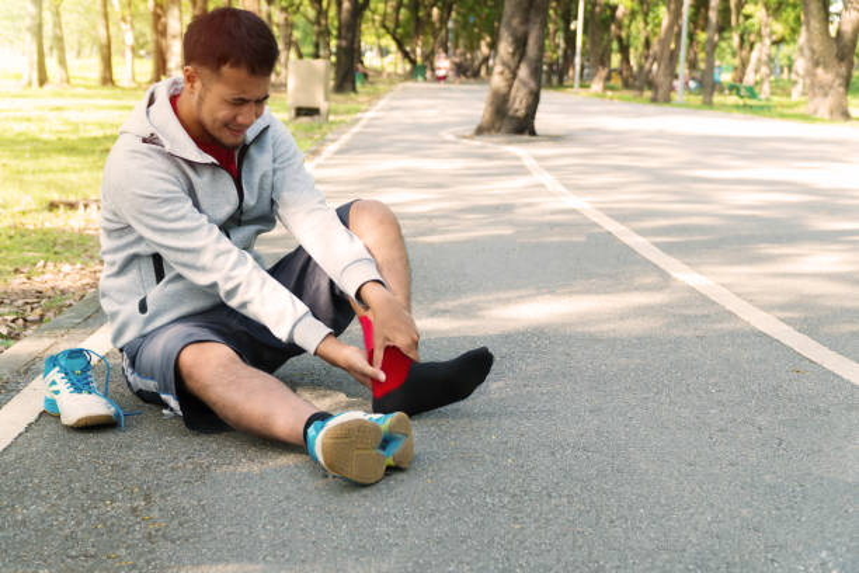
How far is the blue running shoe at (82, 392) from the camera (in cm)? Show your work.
Opposite edges: (44, 409), (121, 410)
Physical size across the view ≈ 28.1 cm
Apparent size = √((121 - 44)² + (410 - 409)²) = 77 px
Focal length ≈ 1060 px
Depth = focal length × physical size / apparent size = 1060 × 28.1 / 77 = 386.8 cm
